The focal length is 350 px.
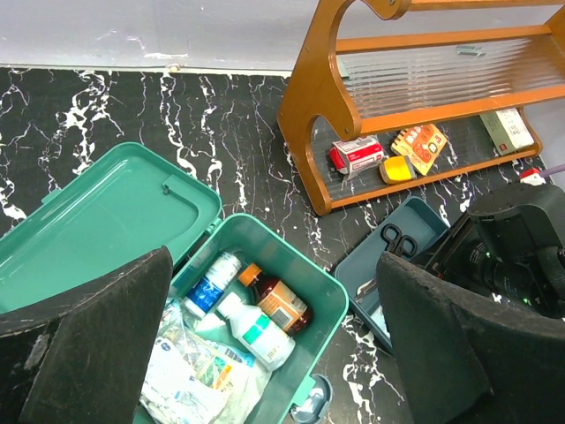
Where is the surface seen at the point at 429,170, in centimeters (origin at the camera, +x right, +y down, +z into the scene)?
(27.2, -7.7, 61.2)

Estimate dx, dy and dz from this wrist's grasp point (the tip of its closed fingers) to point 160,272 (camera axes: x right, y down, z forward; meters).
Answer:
(-0.044, 0.004, -0.013)

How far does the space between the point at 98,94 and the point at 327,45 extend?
1.144ft

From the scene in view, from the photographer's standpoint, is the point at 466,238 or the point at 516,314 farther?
the point at 466,238

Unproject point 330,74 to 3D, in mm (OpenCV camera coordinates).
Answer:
(63, -163, 402)

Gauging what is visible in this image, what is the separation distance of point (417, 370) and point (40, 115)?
564mm

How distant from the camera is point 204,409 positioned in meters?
0.330

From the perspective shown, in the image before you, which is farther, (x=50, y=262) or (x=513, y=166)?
(x=513, y=166)

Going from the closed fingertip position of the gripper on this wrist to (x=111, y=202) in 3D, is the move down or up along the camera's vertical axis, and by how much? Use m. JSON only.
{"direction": "up", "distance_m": 0.032}

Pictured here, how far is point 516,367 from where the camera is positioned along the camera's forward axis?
0.061m

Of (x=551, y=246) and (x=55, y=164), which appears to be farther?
(x=55, y=164)

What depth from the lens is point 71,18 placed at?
48.2cm

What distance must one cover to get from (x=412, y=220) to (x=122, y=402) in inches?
21.10

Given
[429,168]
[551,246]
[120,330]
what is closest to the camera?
[120,330]

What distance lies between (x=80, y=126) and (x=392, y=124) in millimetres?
426

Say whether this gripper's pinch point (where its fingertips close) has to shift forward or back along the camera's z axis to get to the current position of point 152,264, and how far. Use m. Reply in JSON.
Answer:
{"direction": "back", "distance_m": 0.021}

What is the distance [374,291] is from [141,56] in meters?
0.516

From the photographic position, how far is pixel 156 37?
536 millimetres

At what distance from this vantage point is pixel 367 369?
45.7 centimetres

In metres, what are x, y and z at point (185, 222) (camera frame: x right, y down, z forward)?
(-0.099, 0.009, 0.378)

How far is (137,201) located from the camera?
38.9cm

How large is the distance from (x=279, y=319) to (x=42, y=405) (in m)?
0.358

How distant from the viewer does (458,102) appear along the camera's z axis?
0.467 meters

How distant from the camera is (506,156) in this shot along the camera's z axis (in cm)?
63.5

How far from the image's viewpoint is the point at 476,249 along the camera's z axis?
38.7 cm

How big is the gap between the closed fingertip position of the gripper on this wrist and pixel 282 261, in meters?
0.250

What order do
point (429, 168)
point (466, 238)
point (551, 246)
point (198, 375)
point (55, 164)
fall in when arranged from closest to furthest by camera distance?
point (551, 246) → point (198, 375) → point (466, 238) → point (55, 164) → point (429, 168)
